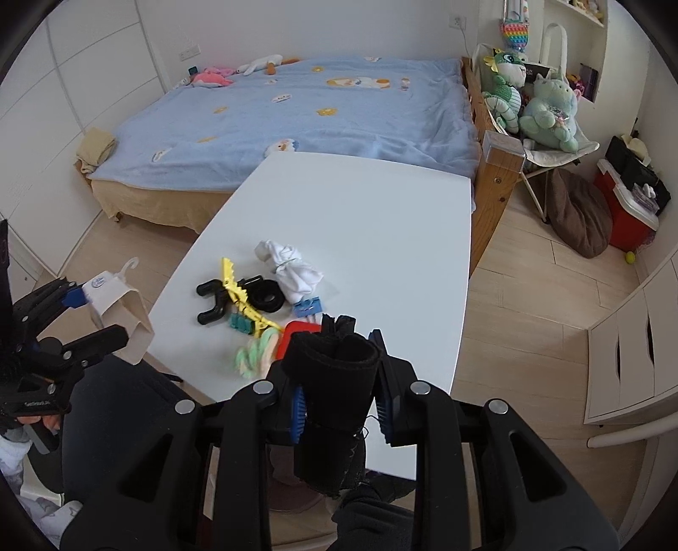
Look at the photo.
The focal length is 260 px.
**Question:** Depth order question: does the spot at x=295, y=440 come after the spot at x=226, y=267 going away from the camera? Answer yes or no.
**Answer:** No.

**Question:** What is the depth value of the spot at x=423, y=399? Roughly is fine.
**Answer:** 7 cm.

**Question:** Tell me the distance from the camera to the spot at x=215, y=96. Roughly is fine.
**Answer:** 104 cm.

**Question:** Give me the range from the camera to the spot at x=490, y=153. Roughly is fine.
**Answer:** 31 cm.

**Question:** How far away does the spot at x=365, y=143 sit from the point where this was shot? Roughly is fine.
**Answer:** 47 cm.

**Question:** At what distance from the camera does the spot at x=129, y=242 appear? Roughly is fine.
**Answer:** 111 cm.

